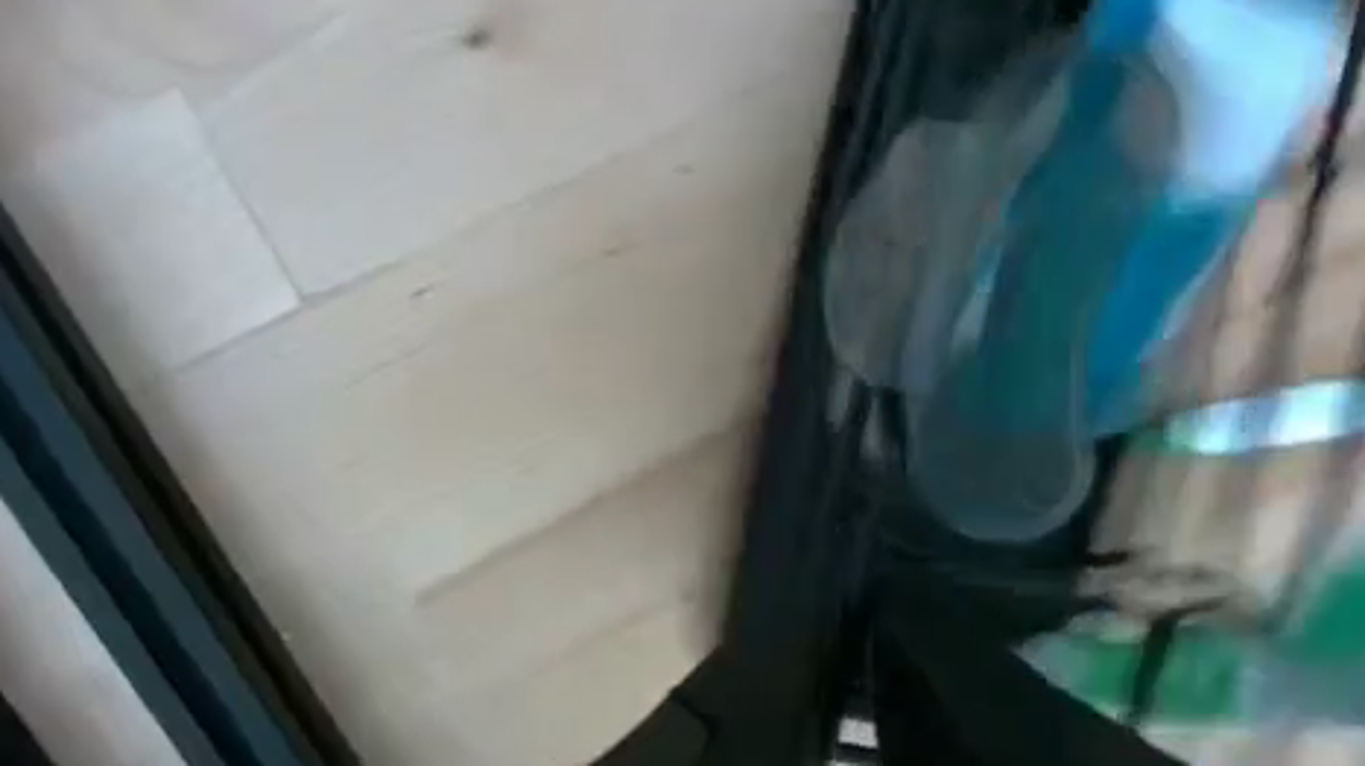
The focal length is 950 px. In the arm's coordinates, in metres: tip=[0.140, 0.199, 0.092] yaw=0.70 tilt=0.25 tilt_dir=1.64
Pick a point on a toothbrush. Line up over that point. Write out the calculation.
Toothbrush: pixel (1322, 413)
Where the gripper would land: (728, 471)
Error right in the picture ≈ 0.147 m
Error up in the picture ≈ 0.010 m
Picture right, in the arm's axes = (cos(yaw), sin(yaw)) = (cos(0.70), sin(0.70)) = (0.765, 0.644)
Picture up, in the arm's axes = (-sin(yaw), cos(yaw)) = (-0.644, 0.765)
Move = error right × picture right + error up × picture up = 0.147 × (0.765, 0.644) + 0.010 × (-0.644, 0.765) = (0.106, 0.102) m
Target = tip + move = (0.140, 0.199) + (0.106, 0.102) = (0.246, 0.301) m
Distance to move = √(0.106² + 0.102²) = 0.147 m
Lined up to begin with (within 0.02 m)? 0.147 ≥ 0.02, so no
